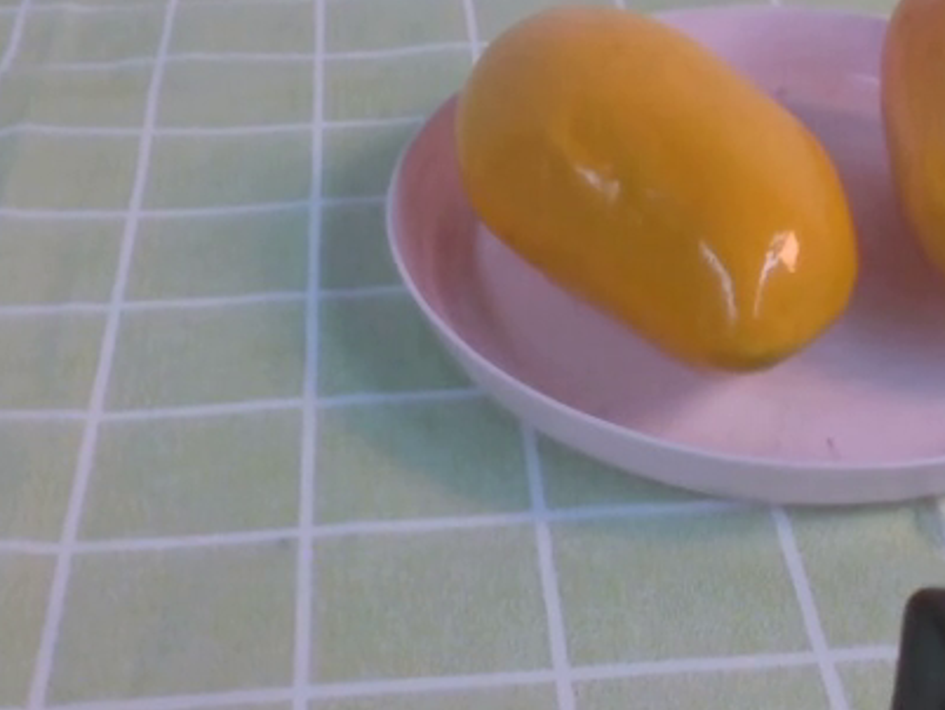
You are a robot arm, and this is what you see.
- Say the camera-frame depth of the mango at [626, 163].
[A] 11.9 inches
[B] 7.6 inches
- A
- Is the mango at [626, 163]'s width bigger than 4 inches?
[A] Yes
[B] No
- B
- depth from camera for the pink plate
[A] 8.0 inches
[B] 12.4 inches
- B
